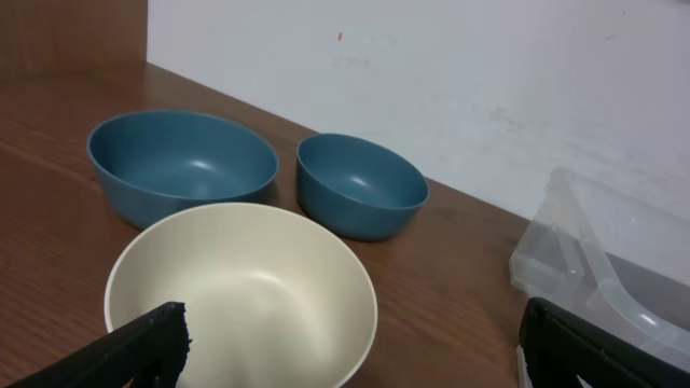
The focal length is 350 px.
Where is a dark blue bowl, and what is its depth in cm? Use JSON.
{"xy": [180, 161], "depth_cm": 40.3}
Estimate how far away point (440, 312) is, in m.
0.35
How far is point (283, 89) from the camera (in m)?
0.61
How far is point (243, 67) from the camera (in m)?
0.61
